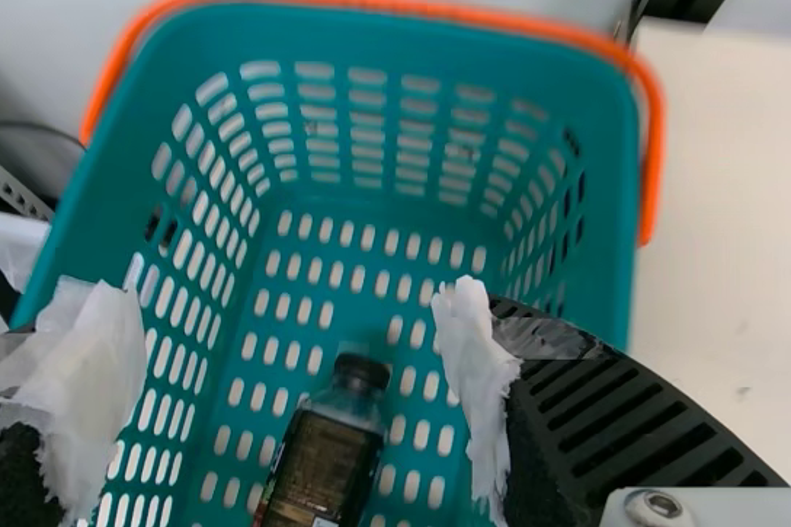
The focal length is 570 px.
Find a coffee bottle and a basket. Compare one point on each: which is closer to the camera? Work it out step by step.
Coffee bottle: at (313, 505), depth ≈ 34.6 cm
Basket: at (131, 101), depth ≈ 29.8 cm
Depths: 29.8 < 34.6
Answer: basket
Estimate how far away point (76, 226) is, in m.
0.27
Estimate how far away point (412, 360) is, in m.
0.44
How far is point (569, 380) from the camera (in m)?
0.09
